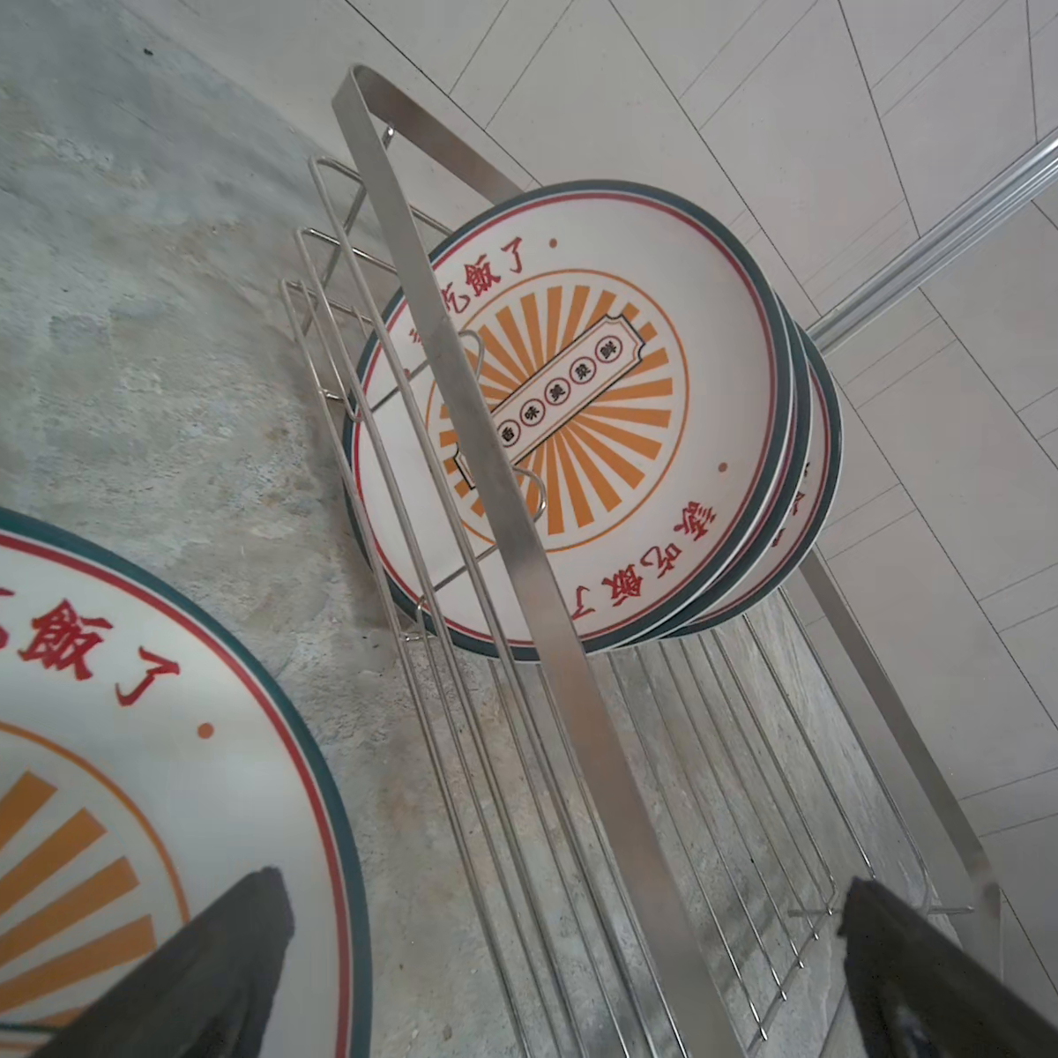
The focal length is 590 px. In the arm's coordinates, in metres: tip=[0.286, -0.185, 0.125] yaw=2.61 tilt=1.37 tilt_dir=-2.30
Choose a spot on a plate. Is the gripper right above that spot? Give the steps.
Plate: at (8, 714)
Going straight down, the gripper lands at: (239, 1041)
Offset right in the image ≈ -0.081 m
Offset up in the image ≈ 0.044 m
Image right, in the arm's axes = (cos(yaw), sin(yaw)) = (cos(2.61), sin(2.61)) = (-0.862, 0.507)
Image up, in the arm's axes = (-sin(yaw), cos(yaw)) = (-0.507, -0.862)
Move = offset right × image right + offset up × image up = -0.081 × (-0.862, 0.507) + 0.044 × (-0.507, -0.862) = (0.048, -0.079) m
New position = tip + move = (0.286, -0.185) + (0.048, -0.079) = (0.334, -0.264) m
Distance to move = √(0.048² + (-0.079)²) = 0.092 m
Lined up (within 0.02 m)? 0.092 ≥ 0.02, so no
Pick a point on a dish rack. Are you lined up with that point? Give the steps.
Dish rack: at (666, 799)
Going straight down, the gripper lands at: (239, 1041)
Offset right in the image ≈ 0.191 m
Offset up in the image ≈ 0.124 m
Image right, in the arm's axes = (cos(yaw), sin(yaw)) = (cos(2.61), sin(2.61)) = (-0.862, 0.507)
Image up, in the arm's axes = (-sin(yaw), cos(yaw)) = (-0.507, -0.862)
Move = offset right × image right + offset up × image up = 0.191 × (-0.862, 0.507) + 0.124 × (-0.507, -0.862) = (-0.228, -0.010) m
New position = tip + move = (0.286, -0.185) + (-0.228, -0.010) = (0.058, -0.195) m
Distance to move = √((-0.228)² + (-0.010)²) = 0.228 m
Lined up (within 0.02 m)? 0.228 ≥ 0.02, so no
